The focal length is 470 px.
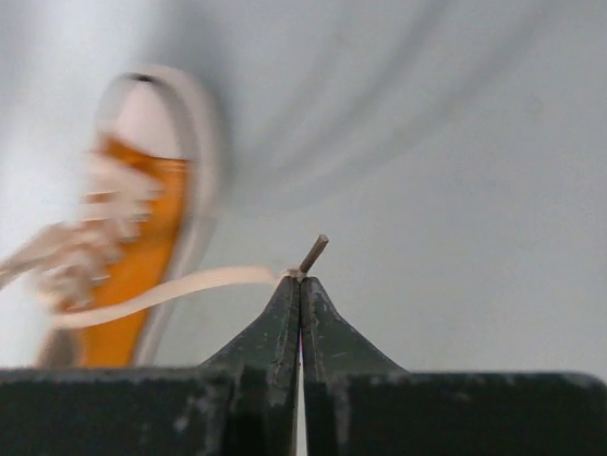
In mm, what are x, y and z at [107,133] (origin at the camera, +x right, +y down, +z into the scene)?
(-121, -58, 287)

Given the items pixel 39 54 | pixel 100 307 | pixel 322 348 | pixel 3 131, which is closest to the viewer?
pixel 322 348

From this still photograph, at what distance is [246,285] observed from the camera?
30.8 centimetres

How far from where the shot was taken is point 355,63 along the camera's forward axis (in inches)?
10.21

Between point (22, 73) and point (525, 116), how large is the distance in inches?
15.10

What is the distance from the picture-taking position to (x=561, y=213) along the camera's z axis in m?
0.223

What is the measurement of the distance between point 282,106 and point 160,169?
82mm

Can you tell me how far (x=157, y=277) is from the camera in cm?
30.1

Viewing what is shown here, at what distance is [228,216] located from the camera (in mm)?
308

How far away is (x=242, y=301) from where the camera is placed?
12.28 inches

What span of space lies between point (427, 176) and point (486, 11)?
8.4 cm

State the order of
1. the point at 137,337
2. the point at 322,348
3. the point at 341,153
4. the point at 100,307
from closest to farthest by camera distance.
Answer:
the point at 322,348, the point at 341,153, the point at 100,307, the point at 137,337

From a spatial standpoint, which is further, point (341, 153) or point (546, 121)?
point (341, 153)

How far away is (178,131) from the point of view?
0.273 m

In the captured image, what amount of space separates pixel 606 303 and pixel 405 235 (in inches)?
3.92

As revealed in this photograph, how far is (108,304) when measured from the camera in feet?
0.962

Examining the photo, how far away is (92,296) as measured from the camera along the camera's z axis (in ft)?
0.936

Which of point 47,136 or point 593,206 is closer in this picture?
point 593,206

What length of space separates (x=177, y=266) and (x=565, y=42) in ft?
0.810

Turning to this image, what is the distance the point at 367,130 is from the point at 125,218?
15.1 cm

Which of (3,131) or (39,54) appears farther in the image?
(3,131)

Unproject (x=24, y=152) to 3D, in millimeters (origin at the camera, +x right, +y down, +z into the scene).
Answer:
(-238, -64, 396)

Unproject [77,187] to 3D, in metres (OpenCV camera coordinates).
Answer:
(-0.179, -0.032, 0.370)
